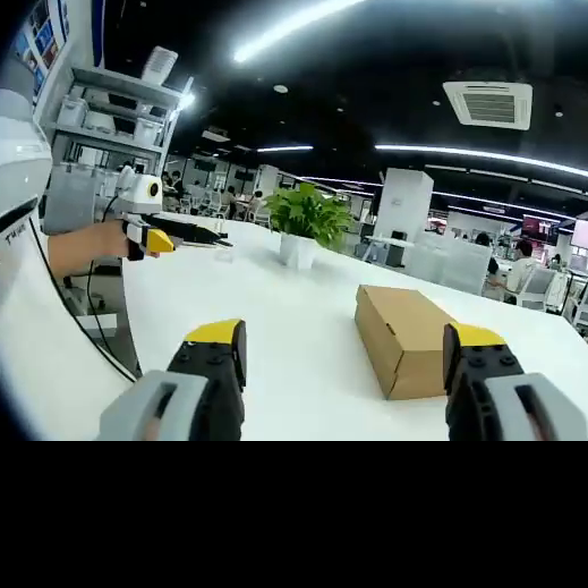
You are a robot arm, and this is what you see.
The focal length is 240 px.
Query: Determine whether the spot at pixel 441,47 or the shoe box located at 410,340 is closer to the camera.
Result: The shoe box located at 410,340
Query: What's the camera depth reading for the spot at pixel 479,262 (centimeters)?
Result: 91.0 cm
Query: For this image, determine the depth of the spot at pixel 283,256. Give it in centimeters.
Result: 94.7 cm
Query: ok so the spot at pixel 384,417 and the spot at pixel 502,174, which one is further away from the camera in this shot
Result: The spot at pixel 502,174
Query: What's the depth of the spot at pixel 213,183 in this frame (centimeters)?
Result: 567.2 cm
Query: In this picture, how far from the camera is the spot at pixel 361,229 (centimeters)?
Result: 515.4 cm
